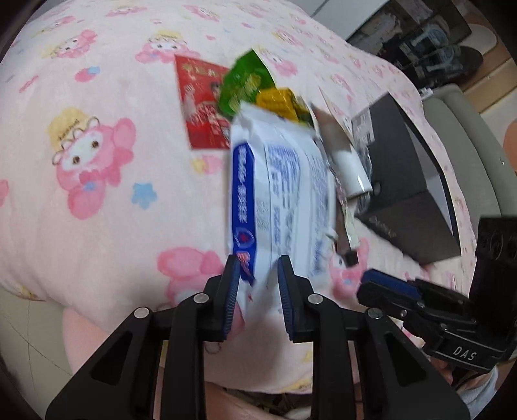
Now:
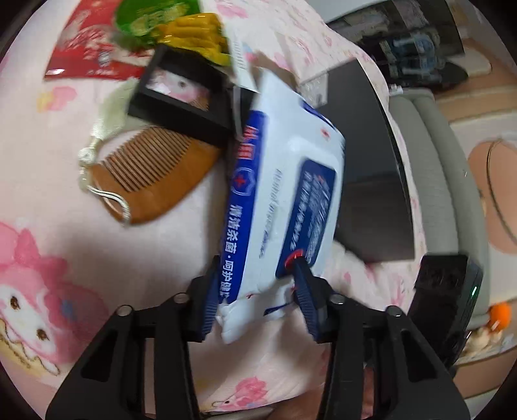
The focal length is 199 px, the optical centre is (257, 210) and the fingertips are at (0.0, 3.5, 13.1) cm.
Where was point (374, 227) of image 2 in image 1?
[423, 233]
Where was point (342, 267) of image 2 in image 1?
[402, 268]
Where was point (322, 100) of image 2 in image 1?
[371, 138]
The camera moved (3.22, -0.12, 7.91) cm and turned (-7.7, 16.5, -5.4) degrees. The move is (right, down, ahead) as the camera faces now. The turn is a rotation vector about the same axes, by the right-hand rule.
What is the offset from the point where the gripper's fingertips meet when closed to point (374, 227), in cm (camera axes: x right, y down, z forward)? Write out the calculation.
Same point in image 1: (423, 233)
Lens distortion: too large to triangulate
Depth ≈ 20.5 cm
Right of the camera ≈ 13.9 cm
Down from the camera ≈ 2.1 cm
From the fingertips = (right, down, depth) - fingertips = (13.9, 2.1, 20.5) - (0.0, 3.5, 13.1) = (13.9, -1.4, 7.4) cm
If I closed now, would that point be between the fingertips? no
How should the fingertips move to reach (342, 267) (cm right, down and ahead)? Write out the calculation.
Same point in image 1: (402, 268)
Lens distortion: too large to triangulate
Depth ≈ 24.8 cm
Right of the camera ≈ 11.7 cm
Down from the camera ≈ 7.9 cm
From the fingertips = (right, down, depth) - fingertips = (11.7, 7.9, 24.8) - (0.0, 3.5, 13.1) = (11.7, 4.4, 11.7) cm
If I closed now, would that point be between the fingertips? no
